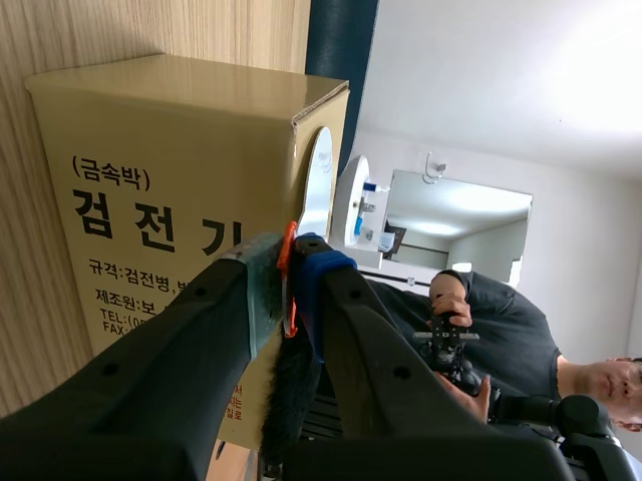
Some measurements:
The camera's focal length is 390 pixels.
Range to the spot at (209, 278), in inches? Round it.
around 4 inches

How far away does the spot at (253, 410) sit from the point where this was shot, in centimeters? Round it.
around 19 centimeters

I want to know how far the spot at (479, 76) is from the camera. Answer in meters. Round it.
around 1.86 meters

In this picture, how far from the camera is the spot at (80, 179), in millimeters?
around 156 millimeters

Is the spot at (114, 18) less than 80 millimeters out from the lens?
no

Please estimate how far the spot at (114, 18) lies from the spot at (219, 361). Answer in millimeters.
around 173 millimeters

